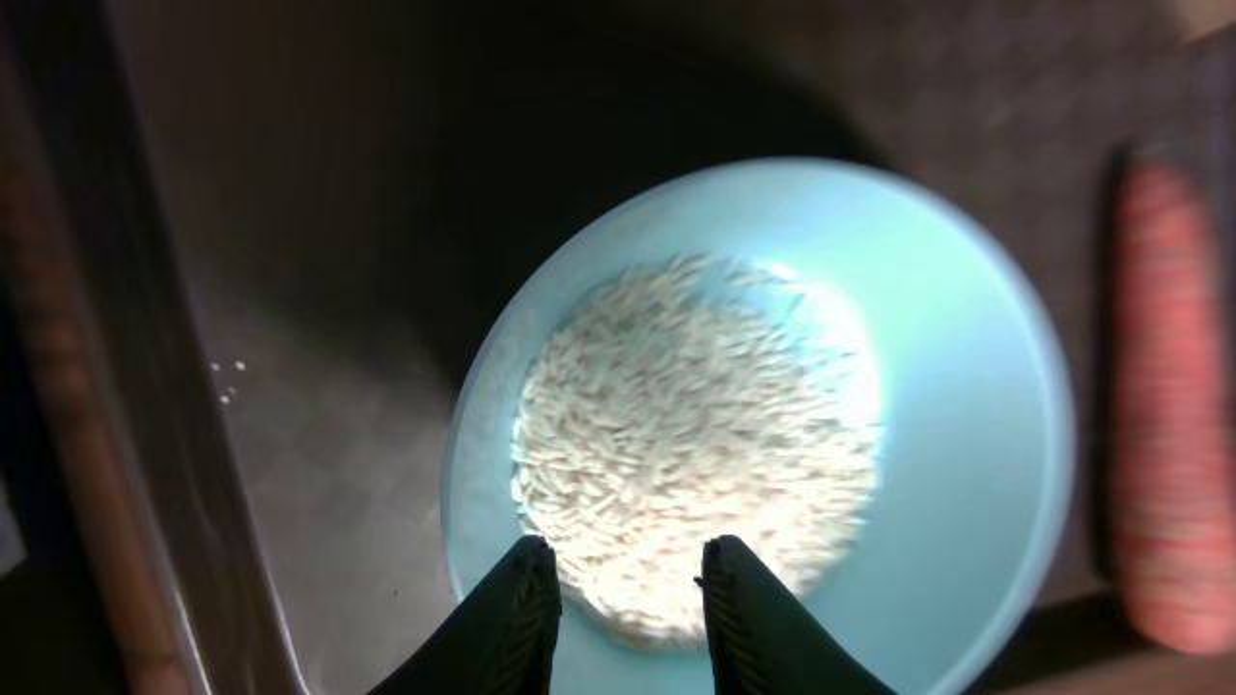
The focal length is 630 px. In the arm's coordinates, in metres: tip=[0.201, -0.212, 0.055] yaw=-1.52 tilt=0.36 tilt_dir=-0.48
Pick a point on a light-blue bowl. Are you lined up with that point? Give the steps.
Light-blue bowl: at (924, 597)
Going straight down, the gripper lands at: (575, 461)
Gap right in the picture ≈ 0.081 m
Gap up in the picture ≈ -0.032 m
Picture right, in the arm's axes = (cos(yaw), sin(yaw)) = (cos(-1.52), sin(-1.52)) = (0.051, -0.999)
Picture up, in the arm's axes = (-sin(yaw), cos(yaw)) = (0.999, 0.051)
Move = gap right × picture right + gap up × picture up = 0.081 × (0.051, -0.999) + (-0.032) × (0.999, 0.051) = (-0.028, -0.083) m
New position = tip + move = (0.201, -0.212) + (-0.028, -0.083) = (0.173, -0.295) m
Distance to move = √((-0.028)² + (-0.083)²) = 0.088 m
Lined up (within 0.02 m)? 0.088 ≥ 0.02, so no
